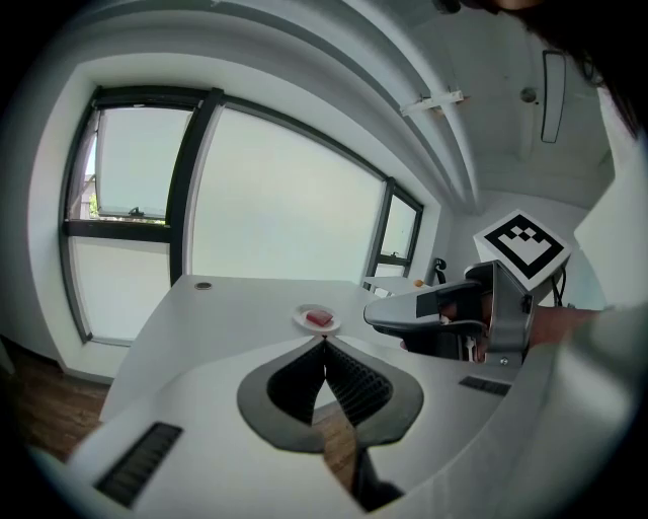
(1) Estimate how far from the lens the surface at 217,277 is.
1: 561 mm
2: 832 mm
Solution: 1: 561 mm
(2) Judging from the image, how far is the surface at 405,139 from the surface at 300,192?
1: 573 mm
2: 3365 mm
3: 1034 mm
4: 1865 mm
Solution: 3: 1034 mm
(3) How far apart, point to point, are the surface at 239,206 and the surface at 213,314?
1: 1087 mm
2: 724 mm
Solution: 2: 724 mm
